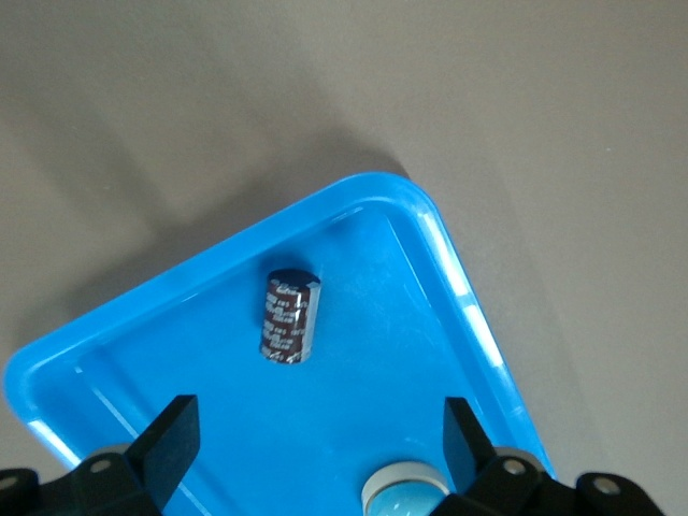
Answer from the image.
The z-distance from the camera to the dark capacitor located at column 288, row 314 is 218 mm.
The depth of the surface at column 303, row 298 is 217 mm.
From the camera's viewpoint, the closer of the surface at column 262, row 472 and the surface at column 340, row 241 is the surface at column 340, row 241.
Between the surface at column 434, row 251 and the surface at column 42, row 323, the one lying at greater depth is the surface at column 42, row 323.
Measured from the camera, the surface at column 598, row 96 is 216 mm away.
